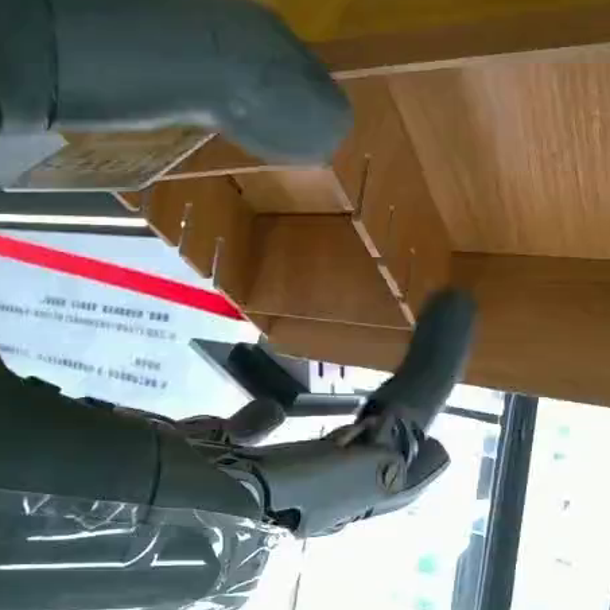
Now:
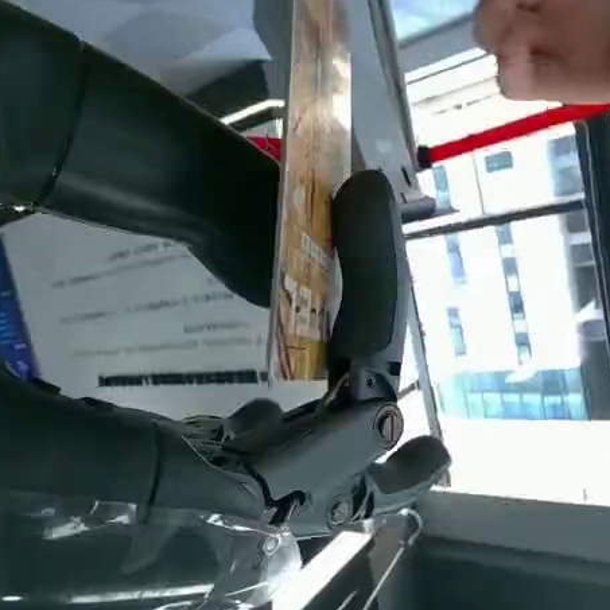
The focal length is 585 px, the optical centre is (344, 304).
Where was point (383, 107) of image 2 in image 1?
hidden
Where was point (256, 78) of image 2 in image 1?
hidden
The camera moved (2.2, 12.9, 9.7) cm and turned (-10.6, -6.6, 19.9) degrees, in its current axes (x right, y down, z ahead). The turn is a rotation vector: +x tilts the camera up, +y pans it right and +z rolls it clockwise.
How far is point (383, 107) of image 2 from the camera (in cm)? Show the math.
Same point in image 1: hidden, so can't triangulate
Depth by eye: about 140.5 cm
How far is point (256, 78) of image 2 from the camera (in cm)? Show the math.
Same point in image 1: hidden, so can't triangulate
Depth by eye: about 309.4 cm
